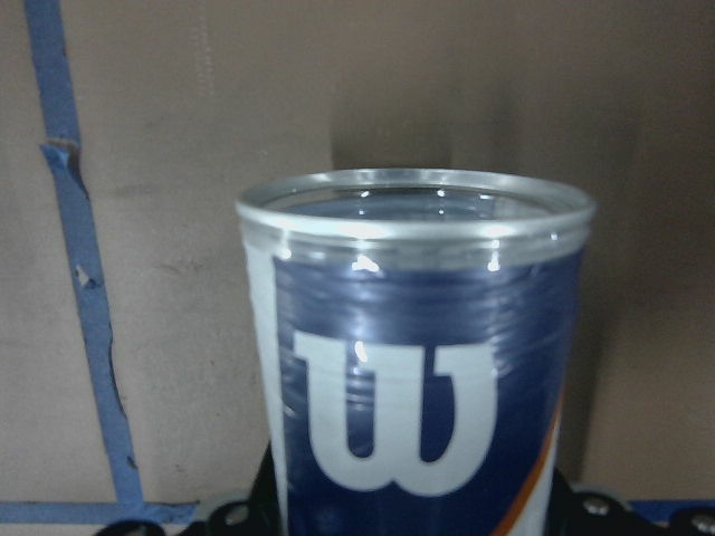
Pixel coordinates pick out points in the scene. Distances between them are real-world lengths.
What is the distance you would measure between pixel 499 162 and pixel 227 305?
0.313 feet

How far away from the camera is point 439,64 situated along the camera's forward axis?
0.144m

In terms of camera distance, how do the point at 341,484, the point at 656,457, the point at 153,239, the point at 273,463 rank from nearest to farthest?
1. the point at 341,484
2. the point at 273,463
3. the point at 153,239
4. the point at 656,457

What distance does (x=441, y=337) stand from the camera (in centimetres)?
10.2

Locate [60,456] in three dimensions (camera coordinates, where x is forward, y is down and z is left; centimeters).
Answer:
(18.4, 6.9, 10.8)

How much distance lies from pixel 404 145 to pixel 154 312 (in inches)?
3.76

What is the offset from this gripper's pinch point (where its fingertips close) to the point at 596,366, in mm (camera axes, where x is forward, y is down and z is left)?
(11, -26, -66)

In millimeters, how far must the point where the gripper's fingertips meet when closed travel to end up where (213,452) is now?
68

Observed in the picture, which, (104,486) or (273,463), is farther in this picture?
(104,486)

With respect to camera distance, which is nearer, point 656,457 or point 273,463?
point 273,463

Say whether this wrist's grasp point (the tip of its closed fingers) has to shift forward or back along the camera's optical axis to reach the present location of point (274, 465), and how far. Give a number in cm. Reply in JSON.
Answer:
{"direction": "back", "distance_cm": 3.2}

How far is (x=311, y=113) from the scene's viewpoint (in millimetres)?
149

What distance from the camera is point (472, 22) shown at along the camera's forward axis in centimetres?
14.1

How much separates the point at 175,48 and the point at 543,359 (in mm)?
126

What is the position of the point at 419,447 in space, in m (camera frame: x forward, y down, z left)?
(0.104, 0.037, -0.011)

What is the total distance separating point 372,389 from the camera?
0.338ft

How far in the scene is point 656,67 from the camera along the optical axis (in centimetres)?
14.4

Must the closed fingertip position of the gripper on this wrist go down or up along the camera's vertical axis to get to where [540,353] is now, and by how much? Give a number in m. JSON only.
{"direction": "up", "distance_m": 0.041}

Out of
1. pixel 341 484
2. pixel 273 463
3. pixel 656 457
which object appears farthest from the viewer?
pixel 656 457

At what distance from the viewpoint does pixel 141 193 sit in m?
0.156

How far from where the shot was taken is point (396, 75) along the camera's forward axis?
5.72 inches

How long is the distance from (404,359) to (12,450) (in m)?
0.164

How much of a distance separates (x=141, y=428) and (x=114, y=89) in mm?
112

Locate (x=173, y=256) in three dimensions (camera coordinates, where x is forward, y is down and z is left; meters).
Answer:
(0.162, -0.003, 0.060)

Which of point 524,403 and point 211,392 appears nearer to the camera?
point 524,403

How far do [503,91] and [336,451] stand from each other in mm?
106

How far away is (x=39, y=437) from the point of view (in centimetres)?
18.2
